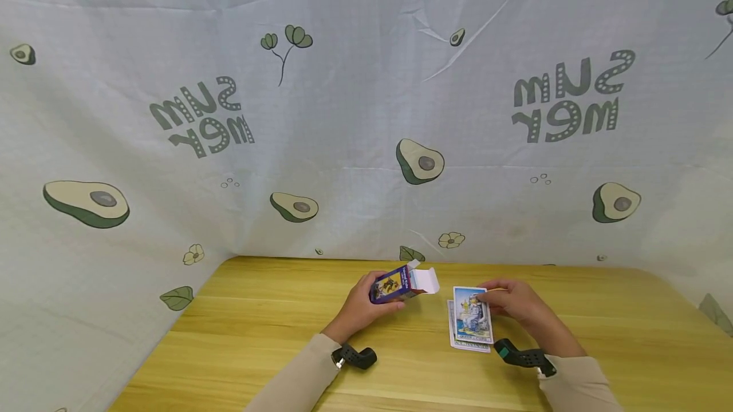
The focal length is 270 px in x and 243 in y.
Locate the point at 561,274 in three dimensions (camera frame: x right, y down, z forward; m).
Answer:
(0.427, 0.158, 0.554)

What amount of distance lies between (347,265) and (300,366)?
0.288m

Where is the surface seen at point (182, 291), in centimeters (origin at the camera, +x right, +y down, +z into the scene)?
(-36.5, 20.0, 56.2)

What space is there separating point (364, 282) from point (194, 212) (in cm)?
37.4

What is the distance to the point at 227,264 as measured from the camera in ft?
2.200

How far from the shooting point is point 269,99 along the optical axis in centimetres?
43.7

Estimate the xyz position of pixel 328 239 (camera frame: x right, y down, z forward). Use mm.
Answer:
(-63, 89, 631)

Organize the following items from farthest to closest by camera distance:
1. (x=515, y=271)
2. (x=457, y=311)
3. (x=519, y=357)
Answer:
(x=515, y=271)
(x=457, y=311)
(x=519, y=357)

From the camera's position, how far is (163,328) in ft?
1.699

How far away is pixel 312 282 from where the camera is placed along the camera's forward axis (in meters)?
0.609

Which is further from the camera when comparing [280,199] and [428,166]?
[280,199]

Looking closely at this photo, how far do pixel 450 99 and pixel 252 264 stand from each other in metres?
0.590

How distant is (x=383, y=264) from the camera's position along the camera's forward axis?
0.655m

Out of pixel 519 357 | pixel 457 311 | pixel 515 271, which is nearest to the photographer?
pixel 519 357

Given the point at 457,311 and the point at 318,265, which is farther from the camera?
the point at 318,265

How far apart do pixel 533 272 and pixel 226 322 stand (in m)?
0.650

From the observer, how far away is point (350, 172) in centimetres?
53.3

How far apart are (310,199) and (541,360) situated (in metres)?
0.471

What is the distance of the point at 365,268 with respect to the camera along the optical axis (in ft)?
2.159

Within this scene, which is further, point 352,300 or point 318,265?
point 318,265

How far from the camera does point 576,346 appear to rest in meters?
0.353

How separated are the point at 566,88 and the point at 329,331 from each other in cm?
56.9

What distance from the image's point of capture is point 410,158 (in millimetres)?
485
